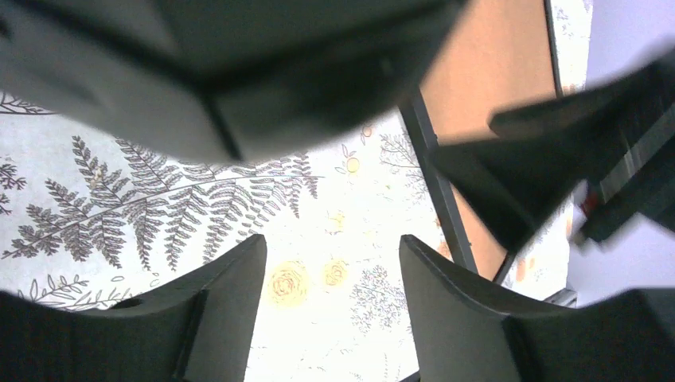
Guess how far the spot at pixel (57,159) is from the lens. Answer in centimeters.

14.2

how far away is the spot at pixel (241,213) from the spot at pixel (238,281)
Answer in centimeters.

9.8

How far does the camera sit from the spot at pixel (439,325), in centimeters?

9.4

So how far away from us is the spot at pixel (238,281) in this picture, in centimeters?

10.6

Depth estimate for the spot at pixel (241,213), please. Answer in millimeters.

200

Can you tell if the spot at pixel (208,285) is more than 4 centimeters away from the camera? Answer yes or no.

Yes.

